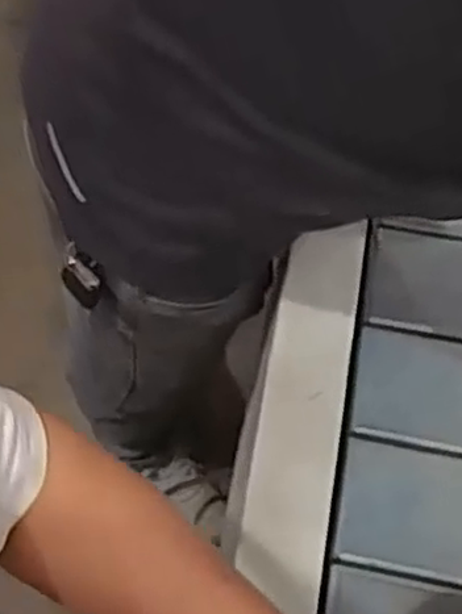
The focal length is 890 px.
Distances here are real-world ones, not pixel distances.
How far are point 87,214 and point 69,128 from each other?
70 mm

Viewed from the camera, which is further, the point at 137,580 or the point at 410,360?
the point at 410,360

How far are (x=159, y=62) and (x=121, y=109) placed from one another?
5.9 centimetres

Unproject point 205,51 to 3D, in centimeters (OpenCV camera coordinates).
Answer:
(-1.3, -12.5, 45.1)

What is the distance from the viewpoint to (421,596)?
2.067ft

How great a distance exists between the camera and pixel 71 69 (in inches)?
22.12

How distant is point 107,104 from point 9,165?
4.909ft

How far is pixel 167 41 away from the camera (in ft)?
1.554

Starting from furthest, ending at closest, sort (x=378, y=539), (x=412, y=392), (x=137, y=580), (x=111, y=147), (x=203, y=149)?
1. (x=412, y=392)
2. (x=378, y=539)
3. (x=111, y=147)
4. (x=203, y=149)
5. (x=137, y=580)

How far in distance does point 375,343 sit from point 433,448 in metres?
0.099

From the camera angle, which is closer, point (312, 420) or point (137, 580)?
point (137, 580)

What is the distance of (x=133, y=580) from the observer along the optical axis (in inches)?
13.88

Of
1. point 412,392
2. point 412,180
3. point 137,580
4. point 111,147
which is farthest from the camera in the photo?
point 412,392

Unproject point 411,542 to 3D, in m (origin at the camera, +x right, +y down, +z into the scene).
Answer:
(0.131, 0.172, 0.652)

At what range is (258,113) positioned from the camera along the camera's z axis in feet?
1.498

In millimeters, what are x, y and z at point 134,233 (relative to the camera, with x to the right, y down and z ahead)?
(-68, -51, 626)

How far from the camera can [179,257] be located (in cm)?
63.4

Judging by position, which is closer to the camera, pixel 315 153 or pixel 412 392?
pixel 315 153

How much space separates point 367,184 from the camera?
478 mm

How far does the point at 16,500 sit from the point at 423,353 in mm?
456

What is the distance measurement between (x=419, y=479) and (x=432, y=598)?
0.091 metres

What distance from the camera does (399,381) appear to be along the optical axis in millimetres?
722

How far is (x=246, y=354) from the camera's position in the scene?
4.908 ft
